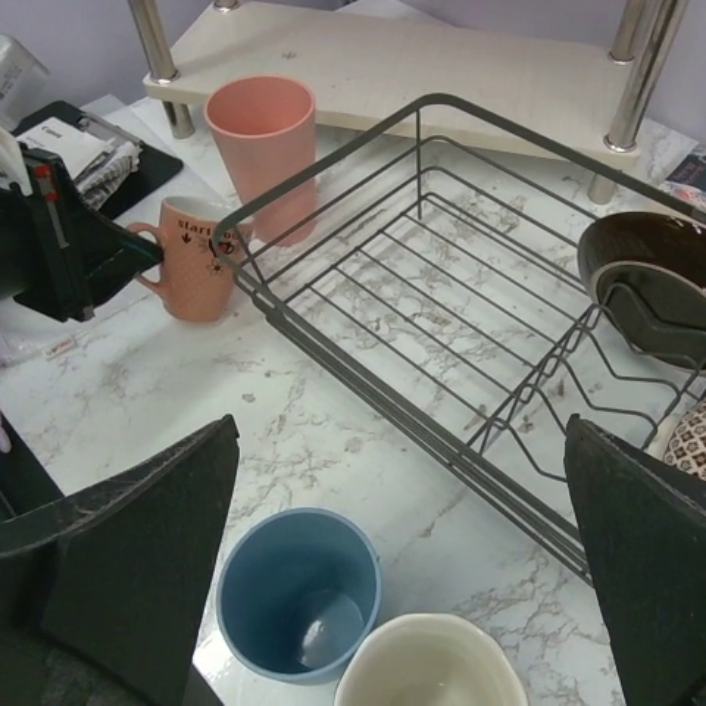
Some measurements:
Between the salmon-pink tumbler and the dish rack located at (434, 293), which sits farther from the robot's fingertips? the salmon-pink tumbler
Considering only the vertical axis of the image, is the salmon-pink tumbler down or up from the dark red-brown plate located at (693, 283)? up
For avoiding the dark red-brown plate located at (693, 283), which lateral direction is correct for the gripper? left
